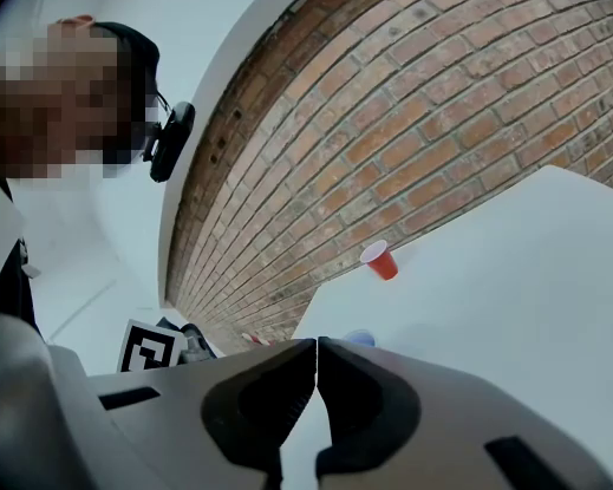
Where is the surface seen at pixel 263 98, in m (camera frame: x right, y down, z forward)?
(-0.129, -0.428, 0.433)

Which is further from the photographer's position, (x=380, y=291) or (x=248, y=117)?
(x=248, y=117)

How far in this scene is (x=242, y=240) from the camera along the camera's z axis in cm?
76.3

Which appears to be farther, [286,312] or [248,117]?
[286,312]

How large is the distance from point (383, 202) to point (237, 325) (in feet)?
4.546

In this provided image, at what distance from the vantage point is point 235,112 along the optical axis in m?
0.486

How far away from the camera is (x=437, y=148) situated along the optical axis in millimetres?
332

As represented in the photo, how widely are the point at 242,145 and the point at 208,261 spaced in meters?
0.723

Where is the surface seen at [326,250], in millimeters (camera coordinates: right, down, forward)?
(69, 20, 610)

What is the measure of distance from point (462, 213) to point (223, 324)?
5.858ft

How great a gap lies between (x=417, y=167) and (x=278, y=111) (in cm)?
40.7

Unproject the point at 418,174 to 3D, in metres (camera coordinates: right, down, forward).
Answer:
(0.277, -0.179, 0.380)

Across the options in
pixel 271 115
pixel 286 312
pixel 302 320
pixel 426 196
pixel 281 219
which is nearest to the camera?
pixel 426 196

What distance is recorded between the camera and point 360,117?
37.2cm

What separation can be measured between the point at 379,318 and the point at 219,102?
793mm

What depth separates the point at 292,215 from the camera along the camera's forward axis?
1.953ft

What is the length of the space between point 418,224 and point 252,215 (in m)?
0.571

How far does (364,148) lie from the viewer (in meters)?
0.406

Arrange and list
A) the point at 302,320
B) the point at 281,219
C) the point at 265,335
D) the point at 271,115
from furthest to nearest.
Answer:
the point at 265,335
the point at 281,219
the point at 302,320
the point at 271,115

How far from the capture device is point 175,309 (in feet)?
6.765

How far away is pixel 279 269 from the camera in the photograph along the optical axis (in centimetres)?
76.1

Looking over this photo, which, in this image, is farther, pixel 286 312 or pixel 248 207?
pixel 286 312

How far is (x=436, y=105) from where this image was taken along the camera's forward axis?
0.286 m
